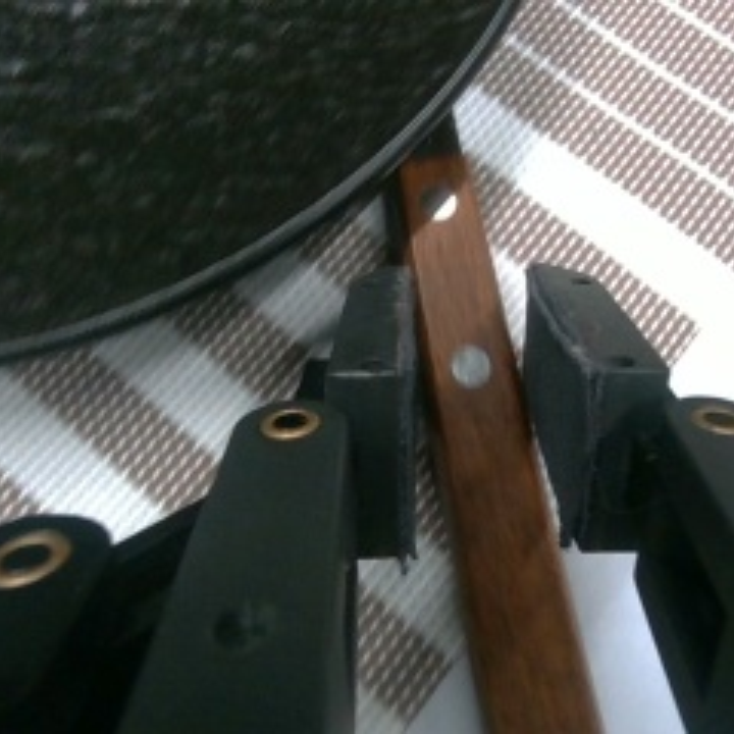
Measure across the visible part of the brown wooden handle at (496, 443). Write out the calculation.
Physical span ≈ 1.4 cm
Endpoints: (438, 457), (531, 436)
Span in the image = √((531 − 438)² + (457 − 436)²) = 95 px
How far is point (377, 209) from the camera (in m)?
0.114
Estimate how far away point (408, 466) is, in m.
0.082
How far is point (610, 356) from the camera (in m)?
0.078
